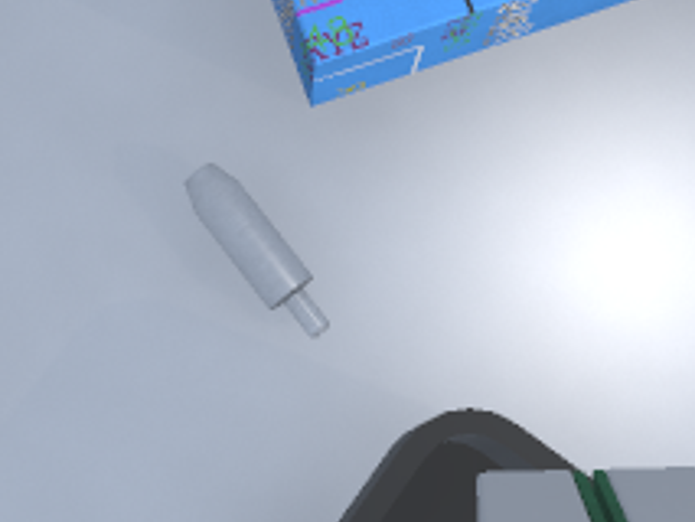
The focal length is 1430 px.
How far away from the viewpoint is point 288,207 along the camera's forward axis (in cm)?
33.1

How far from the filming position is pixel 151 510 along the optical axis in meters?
0.318

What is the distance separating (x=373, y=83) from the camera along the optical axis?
1.092 feet

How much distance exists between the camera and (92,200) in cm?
32.8

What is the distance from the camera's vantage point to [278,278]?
315 mm

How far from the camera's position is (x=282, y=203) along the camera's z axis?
0.331m
